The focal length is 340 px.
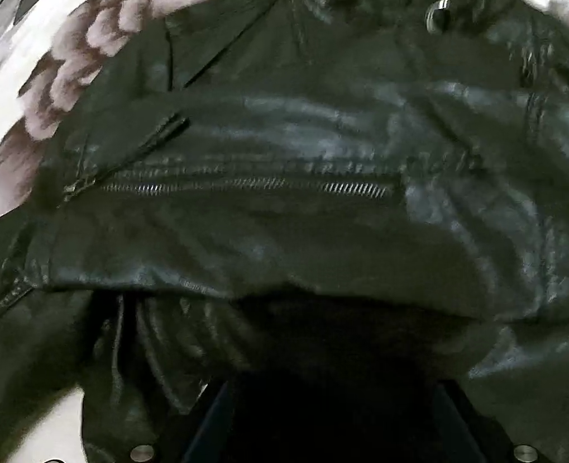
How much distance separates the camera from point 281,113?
0.155 meters

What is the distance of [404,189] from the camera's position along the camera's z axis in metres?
0.140

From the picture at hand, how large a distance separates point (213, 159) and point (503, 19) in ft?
0.659

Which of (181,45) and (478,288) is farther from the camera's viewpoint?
(181,45)

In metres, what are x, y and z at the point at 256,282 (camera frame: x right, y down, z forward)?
(-0.011, 0.020, 0.132)

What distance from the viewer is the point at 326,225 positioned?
0.138 m

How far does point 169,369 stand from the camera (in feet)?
0.444

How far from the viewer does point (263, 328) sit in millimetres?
136

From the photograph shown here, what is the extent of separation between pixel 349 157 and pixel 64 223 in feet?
0.487

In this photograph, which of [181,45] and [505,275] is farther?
[181,45]

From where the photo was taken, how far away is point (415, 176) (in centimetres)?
14.1

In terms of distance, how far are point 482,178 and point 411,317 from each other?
0.071m

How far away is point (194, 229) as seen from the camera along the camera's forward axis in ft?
0.475

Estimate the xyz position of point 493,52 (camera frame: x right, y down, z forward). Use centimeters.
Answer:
(11.5, -11.3, 15.5)

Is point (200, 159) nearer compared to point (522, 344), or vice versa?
point (522, 344)

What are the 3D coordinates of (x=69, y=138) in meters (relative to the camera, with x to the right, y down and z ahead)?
(-0.135, -0.063, 0.178)

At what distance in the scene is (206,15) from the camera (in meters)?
0.191

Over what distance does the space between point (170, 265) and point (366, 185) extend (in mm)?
88

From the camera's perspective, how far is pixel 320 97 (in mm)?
153

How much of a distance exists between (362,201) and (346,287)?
39 mm

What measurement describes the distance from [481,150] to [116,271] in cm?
17.2
